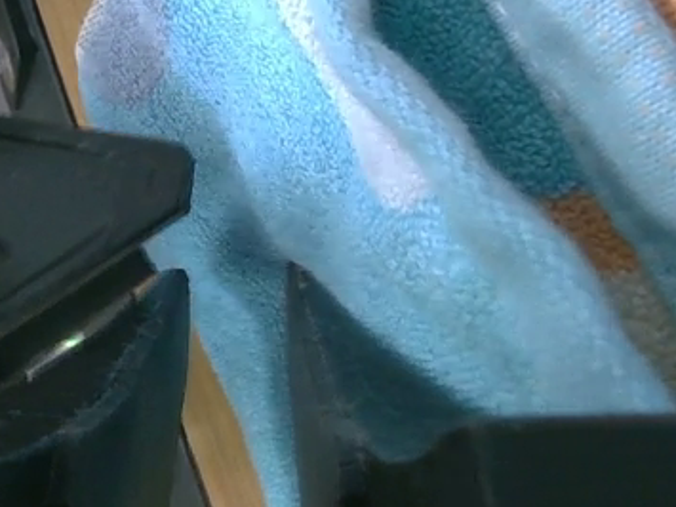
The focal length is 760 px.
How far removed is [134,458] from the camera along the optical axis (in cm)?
9.0

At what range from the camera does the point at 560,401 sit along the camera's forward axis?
0.330 feet

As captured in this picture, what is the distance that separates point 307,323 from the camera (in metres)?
0.11

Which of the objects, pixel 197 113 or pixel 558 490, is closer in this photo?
pixel 558 490

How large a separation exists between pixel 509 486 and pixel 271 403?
13.6cm

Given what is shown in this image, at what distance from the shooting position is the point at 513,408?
0.11 meters

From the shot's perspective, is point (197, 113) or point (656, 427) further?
point (197, 113)

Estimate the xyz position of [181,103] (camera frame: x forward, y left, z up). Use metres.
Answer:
(0.151, 0.032, 0.031)

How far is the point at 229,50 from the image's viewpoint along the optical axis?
5.21 inches

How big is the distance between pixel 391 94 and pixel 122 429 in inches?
2.10

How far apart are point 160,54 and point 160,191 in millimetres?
35

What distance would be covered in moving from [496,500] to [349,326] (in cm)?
8.8

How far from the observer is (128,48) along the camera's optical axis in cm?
15.8

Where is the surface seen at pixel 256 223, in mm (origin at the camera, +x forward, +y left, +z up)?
(149, 16, 6)

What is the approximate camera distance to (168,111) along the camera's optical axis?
0.16 meters

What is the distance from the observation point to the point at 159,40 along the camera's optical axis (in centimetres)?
15.0

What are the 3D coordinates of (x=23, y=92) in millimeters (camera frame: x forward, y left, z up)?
(343, 150, 77)

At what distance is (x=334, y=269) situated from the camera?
0.436 ft
